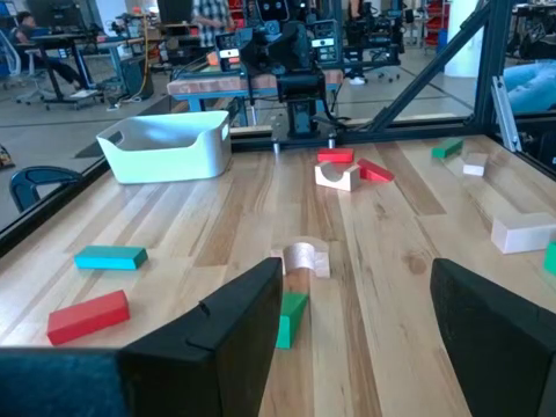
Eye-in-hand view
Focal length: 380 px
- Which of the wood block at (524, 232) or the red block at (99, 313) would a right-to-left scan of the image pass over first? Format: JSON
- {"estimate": "the wood block"}
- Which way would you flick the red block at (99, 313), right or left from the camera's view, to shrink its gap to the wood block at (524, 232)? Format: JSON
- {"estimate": "right"}
